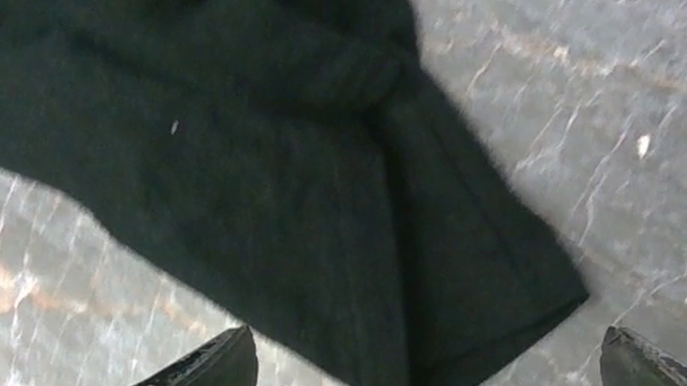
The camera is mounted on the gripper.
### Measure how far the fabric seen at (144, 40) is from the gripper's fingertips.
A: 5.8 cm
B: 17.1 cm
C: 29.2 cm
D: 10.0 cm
D: 10.0 cm

